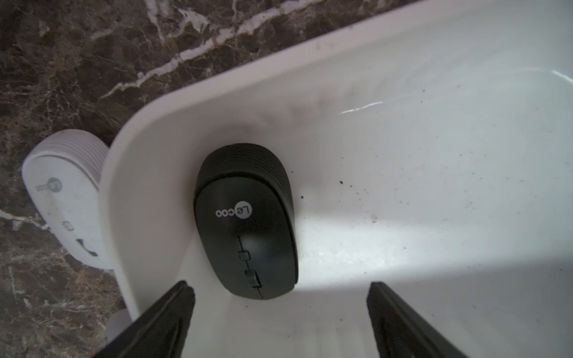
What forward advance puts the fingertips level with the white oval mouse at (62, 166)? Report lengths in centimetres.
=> 4.9
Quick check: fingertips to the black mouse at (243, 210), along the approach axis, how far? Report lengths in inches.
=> 1.0
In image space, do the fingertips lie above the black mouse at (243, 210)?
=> no
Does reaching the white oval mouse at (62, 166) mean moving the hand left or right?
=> left
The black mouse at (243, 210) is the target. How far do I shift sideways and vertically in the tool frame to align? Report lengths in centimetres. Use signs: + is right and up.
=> [-2.0, 2.5]
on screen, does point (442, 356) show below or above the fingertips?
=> below
